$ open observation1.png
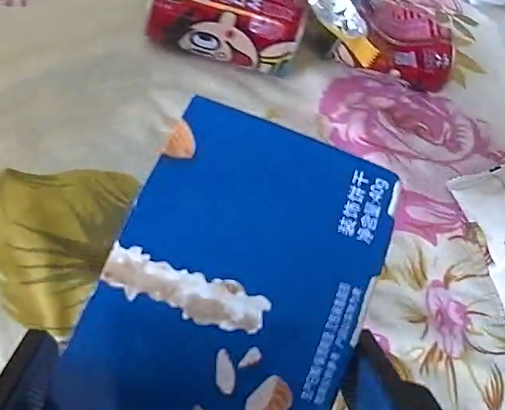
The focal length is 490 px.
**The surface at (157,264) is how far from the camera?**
10.1cm

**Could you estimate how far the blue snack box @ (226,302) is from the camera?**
10.0cm

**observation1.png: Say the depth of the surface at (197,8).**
24.5cm

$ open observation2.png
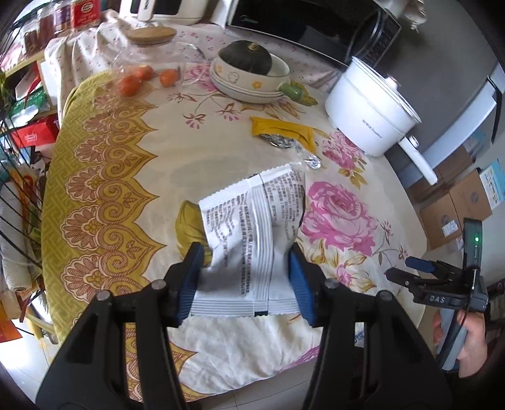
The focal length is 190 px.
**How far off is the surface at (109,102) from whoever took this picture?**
25.2cm

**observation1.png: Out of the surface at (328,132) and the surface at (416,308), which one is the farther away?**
the surface at (328,132)

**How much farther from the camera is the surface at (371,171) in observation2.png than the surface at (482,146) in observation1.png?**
7.4cm

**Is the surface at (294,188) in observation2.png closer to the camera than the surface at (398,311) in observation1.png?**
yes

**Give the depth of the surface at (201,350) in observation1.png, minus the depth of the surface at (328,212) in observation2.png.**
-18.3cm

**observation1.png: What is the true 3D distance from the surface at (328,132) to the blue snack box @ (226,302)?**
19.9cm

